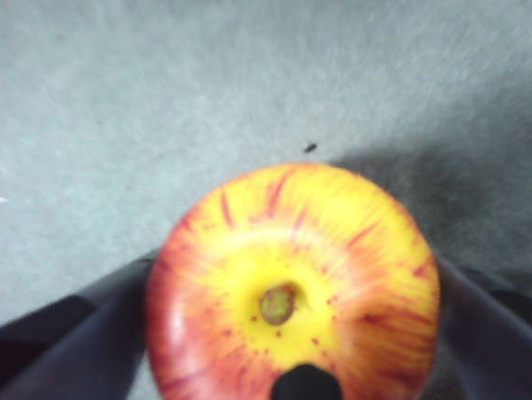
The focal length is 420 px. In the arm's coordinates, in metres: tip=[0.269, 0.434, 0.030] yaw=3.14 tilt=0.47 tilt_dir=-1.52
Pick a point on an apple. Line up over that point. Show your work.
Apple: pixel (297, 265)
Where the gripper would land: (298, 256)
Offset right in the image ≈ 0.001 m
Offset up in the image ≈ 0.002 m
Image right, in the arm's axes = (cos(yaw), sin(yaw)) = (cos(3.14), sin(3.14)) = (-1.000, 0.002)
Image up, in the arm's axes = (-sin(yaw), cos(yaw)) = (-0.002, -1.000)
Move = offset right × image right + offset up × image up = 0.001 × (-1.000, 0.002) + 0.002 × (-0.002, -1.000) = (-0.001, -0.002) m
Target = tip + move = (0.269, 0.434) + (-0.001, -0.002) = (0.268, 0.432) m
Length of the move = √((-0.001)² + (-0.002)²) = 0.002 m
Lined up already (within 0.02 m)? 0.002 < 0.02, so yes
